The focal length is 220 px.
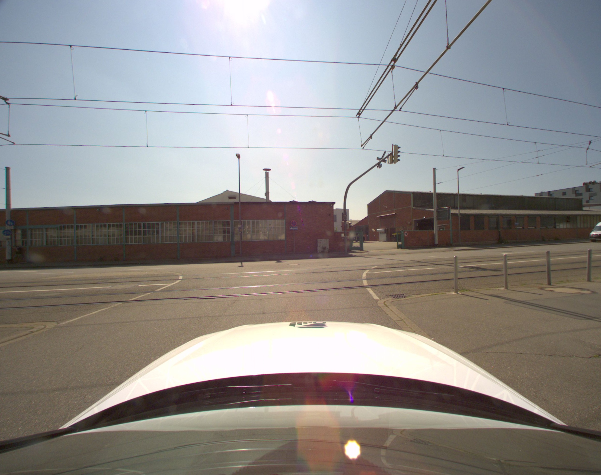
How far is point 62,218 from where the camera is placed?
21.7 m

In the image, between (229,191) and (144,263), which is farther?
(229,191)

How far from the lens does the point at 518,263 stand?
1030 cm

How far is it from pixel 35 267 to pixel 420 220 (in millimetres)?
46389

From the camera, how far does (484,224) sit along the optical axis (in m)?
28.6

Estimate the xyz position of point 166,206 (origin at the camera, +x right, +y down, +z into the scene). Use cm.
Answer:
(-1300, -281, 2119)

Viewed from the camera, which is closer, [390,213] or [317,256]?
[317,256]

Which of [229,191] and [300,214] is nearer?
[300,214]

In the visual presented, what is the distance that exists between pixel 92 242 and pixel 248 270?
66.1 feet

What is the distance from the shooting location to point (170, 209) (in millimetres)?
21268

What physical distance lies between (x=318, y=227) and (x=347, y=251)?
393cm

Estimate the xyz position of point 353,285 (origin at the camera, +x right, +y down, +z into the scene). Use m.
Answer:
(1.54, 1.53, 7.12)

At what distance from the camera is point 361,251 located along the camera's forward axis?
22.5 m

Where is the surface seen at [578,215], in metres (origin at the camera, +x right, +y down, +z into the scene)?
(40.94, -3.07, 33.66)

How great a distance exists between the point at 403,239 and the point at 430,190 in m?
20.2

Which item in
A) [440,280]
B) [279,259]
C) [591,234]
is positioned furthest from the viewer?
[591,234]

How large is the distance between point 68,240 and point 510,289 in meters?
33.2

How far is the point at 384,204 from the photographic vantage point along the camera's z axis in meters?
39.9

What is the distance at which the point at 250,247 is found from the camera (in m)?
21.7

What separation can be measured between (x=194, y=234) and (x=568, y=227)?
52.1 metres

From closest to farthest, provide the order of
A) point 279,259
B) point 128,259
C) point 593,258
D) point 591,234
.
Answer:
1. point 593,258
2. point 279,259
3. point 128,259
4. point 591,234

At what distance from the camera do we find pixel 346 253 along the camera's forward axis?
21.5 meters

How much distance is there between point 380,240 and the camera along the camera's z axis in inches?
1611
